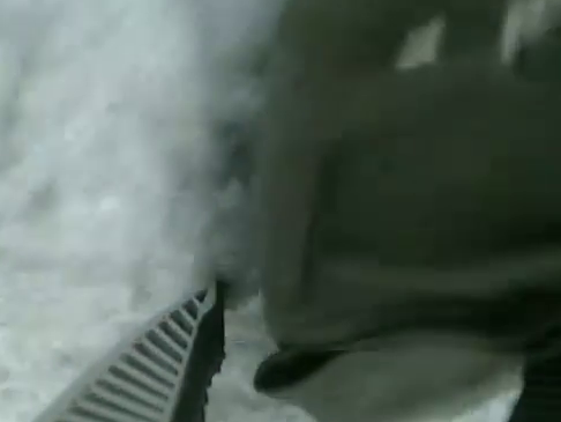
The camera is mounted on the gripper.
Query: Which of these two is further from the camera: the point at (159, 420), the point at (87, 355)? Answer in a sentence.
Result: The point at (87, 355) is further away.
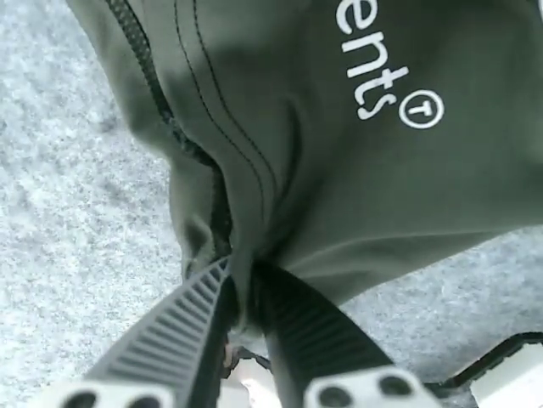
Query: Which of these two is further from the camera: the point at (116, 267), the point at (23, 155)? Answer in a sentence.
Result: The point at (116, 267) is further away.
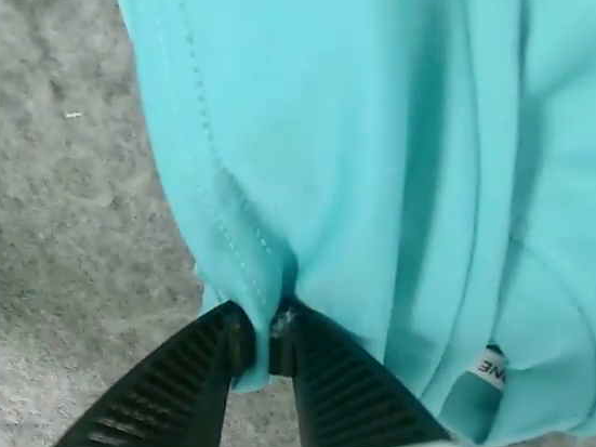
Query: Which of these two is further from the camera: the point at (216, 376), the point at (43, 356)? Answer in a sentence.
Result: The point at (43, 356) is further away.
